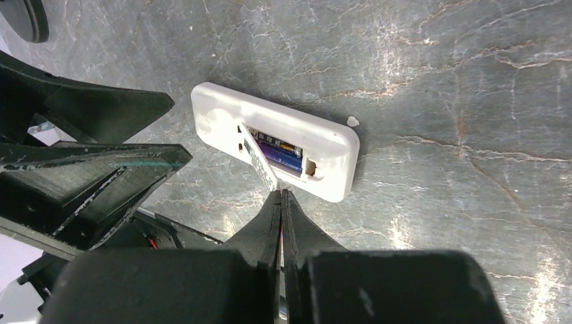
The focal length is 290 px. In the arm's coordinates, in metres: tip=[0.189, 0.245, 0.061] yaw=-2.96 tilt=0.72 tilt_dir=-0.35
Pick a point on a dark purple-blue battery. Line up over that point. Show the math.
Dark purple-blue battery: pixel (274, 154)
Where the gripper would land: (315, 169)
Gap right in the picture ≈ -0.029 m
Gap up in the picture ≈ 0.000 m
Picture right, in the arm's axes = (cos(yaw), sin(yaw)) = (cos(-2.96), sin(-2.96)) = (-0.984, -0.181)
Picture up, in the arm's axes = (-sin(yaw), cos(yaw)) = (0.181, -0.984)
Move = gap right × picture right + gap up × picture up = -0.029 × (-0.984, -0.181) + 0.000 × (0.181, -0.984) = (0.029, 0.005) m
Target = tip + move = (0.189, 0.245) + (0.029, 0.005) = (0.218, 0.250) m
Distance to move = √(0.029² + 0.005²) = 0.029 m
Lined up before moving (within 0.02 m)? 0.029 ≥ 0.02, so no
